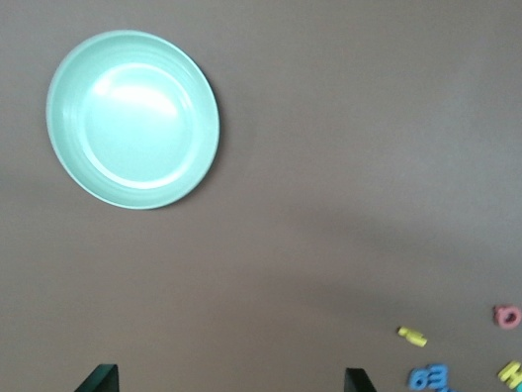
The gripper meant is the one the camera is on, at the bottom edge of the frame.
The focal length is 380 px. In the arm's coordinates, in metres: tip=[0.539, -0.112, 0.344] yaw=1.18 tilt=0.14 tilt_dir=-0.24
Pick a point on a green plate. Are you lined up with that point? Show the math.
Green plate: pixel (132, 119)
Going straight down, the gripper lands at: (242, 229)
Gap right in the image ≈ -0.129 m
Gap up in the image ≈ 0.142 m
Image right, in the arm's axes = (cos(yaw), sin(yaw)) = (cos(1.18), sin(1.18)) = (0.381, 0.925)
Image up, in the arm's axes = (-sin(yaw), cos(yaw)) = (-0.925, 0.381)
Move = gap right * image right + gap up * image up = -0.129 * (0.381, 0.925) + 0.142 * (-0.925, 0.381) = (-0.180, -0.065) m
Goal = tip + move = (0.539, -0.112) + (-0.180, -0.065) = (0.359, -0.177) m
Length of the move = sqrt((-0.180)^2 + (-0.065)^2) = 0.191 m
Lined up (within 0.02 m)? 0.191 >= 0.02, so no
